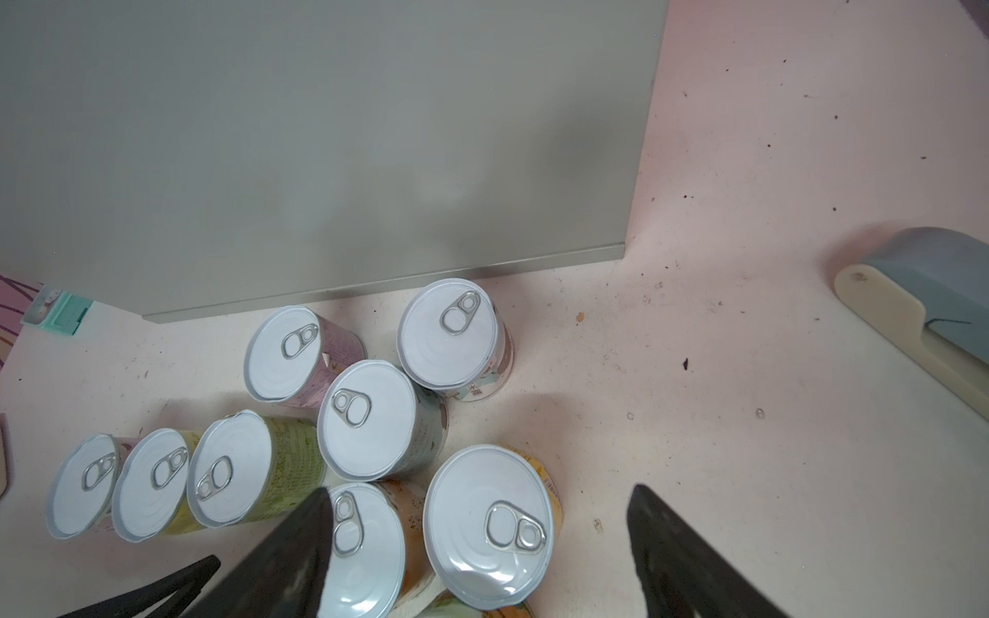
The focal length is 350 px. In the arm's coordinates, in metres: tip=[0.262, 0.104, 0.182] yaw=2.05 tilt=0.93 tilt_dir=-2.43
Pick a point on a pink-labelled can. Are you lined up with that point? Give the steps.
Pink-labelled can: at (77, 509)
Going straight down, the gripper lands at: (529, 489)
Error right in the image ≈ -0.372 m
Error up in the image ≈ -0.016 m
Image right, in the arm's axes = (cos(yaw), sin(yaw)) = (cos(2.05), sin(2.05)) = (-0.461, 0.887)
Image up, in the arm's axes = (-sin(yaw), cos(yaw)) = (-0.887, -0.461)
Move = error right × image right + error up × image up = -0.372 × (-0.461, 0.887) + (-0.016) × (-0.887, -0.461) = (0.186, -0.323) m
Goal = tip + move = (0.262, 0.104) + (0.186, -0.323) = (0.448, -0.219) m
Distance to move = √(0.186² + (-0.323)²) = 0.373 m
Lined up (within 0.02 m)? 0.373 ≥ 0.02, so no
